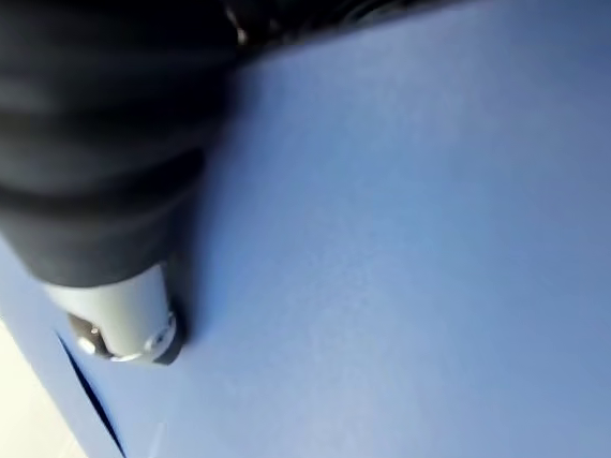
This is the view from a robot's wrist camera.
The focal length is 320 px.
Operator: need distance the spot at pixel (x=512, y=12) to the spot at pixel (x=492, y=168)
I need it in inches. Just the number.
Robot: 1.2
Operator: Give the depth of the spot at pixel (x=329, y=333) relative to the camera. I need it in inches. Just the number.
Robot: 4.3
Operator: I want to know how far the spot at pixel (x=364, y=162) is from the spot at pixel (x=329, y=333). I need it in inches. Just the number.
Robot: 2.3
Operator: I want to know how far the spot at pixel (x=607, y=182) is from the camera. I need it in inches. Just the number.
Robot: 2.6
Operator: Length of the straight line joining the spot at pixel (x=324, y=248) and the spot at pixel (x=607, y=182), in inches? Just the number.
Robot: 2.6
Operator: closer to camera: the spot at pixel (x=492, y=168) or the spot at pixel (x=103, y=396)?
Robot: spot at pixel (x=492, y=168)
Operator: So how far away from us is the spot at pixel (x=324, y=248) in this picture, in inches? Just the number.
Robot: 3.9
